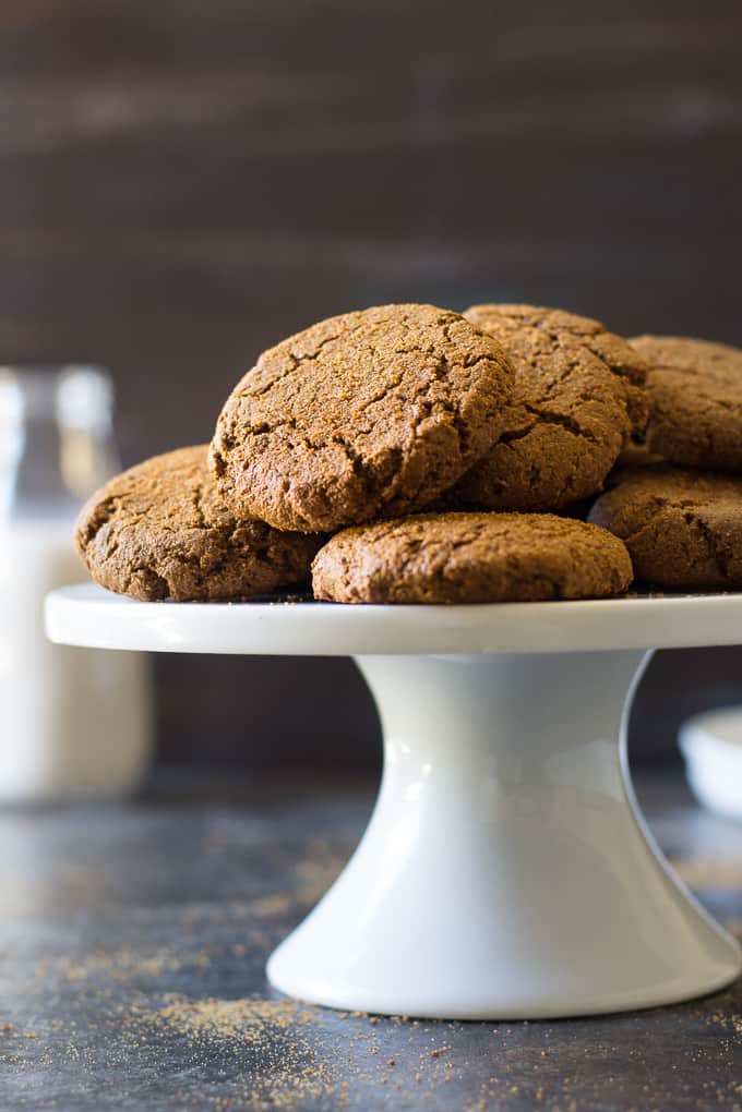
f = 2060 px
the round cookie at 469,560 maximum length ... 8 cm
